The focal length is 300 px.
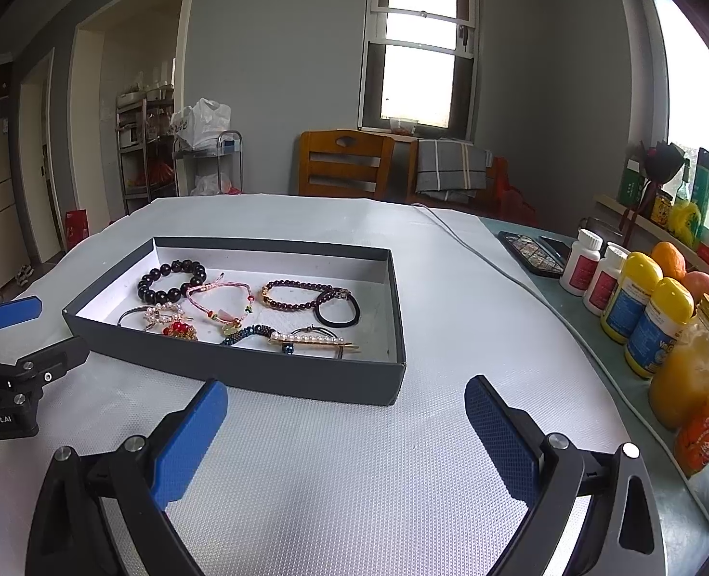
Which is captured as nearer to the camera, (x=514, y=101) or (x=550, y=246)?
(x=550, y=246)

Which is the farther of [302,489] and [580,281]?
[580,281]

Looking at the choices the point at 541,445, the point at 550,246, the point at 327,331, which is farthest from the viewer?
the point at 550,246

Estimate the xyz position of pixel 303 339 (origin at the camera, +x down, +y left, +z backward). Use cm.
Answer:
(3.9, 3.9, -22.4)

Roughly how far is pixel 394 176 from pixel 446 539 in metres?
1.262

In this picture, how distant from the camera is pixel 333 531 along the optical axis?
0.113m

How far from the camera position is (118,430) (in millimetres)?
135

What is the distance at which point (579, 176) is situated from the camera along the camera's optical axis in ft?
2.669

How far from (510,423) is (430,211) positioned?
550mm

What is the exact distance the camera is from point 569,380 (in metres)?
0.213

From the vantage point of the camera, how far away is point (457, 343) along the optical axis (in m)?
0.253

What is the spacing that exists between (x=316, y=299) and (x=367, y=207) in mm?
363

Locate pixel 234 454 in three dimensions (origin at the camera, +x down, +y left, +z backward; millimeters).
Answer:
(98, 70, -145)

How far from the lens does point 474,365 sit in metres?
0.229

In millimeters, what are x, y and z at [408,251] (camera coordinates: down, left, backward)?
(-53, -77, -418)

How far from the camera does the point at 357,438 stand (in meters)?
0.166

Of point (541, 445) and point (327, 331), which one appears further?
point (327, 331)

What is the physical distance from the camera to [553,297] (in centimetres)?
34.3

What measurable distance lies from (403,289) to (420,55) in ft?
4.550

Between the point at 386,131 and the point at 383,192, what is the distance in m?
0.316

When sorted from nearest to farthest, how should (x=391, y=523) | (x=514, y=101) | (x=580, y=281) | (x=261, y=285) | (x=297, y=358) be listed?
(x=391, y=523) < (x=297, y=358) < (x=261, y=285) < (x=580, y=281) < (x=514, y=101)

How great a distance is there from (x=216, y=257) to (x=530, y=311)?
0.376 m

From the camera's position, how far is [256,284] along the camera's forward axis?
305mm
